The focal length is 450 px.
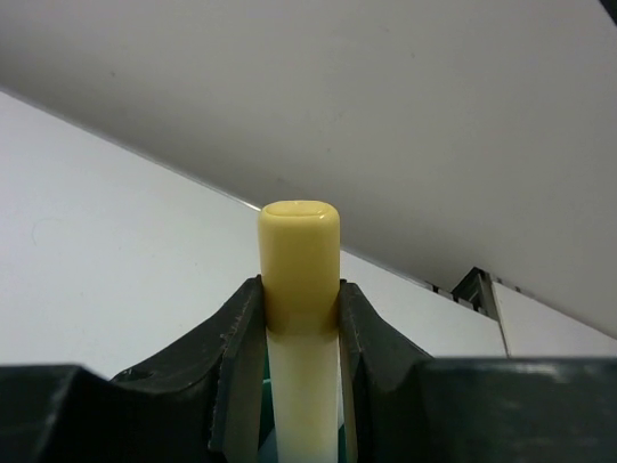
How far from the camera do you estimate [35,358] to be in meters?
0.27

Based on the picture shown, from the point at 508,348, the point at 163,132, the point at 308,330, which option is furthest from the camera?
the point at 163,132

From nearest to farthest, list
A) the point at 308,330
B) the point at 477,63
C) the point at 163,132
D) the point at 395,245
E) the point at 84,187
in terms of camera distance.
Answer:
1. the point at 308,330
2. the point at 84,187
3. the point at 477,63
4. the point at 163,132
5. the point at 395,245

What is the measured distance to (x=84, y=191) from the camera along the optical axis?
397mm

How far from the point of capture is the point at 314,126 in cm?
49.8

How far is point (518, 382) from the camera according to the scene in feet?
0.10

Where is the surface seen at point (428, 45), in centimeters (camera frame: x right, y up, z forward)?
(11.8, 18.4, 43.8)

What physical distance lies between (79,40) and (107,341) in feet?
1.15

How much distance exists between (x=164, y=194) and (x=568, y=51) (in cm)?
41.5

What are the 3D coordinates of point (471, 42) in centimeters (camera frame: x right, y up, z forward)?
(15.9, 18.4, 43.1)

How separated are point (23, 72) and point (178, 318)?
0.38m

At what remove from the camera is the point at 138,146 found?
540 millimetres

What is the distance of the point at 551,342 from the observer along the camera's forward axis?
52.9cm

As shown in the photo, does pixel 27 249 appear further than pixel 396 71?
No

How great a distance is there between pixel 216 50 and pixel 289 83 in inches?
3.24

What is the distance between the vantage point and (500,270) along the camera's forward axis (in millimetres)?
571

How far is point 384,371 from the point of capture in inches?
2.96

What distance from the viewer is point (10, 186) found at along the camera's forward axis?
36.6 cm

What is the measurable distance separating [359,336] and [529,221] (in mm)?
503

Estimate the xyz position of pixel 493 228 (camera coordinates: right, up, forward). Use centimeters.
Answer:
(22.6, 0.3, 53.9)

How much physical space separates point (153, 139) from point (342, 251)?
260mm

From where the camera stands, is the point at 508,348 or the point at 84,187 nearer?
the point at 84,187
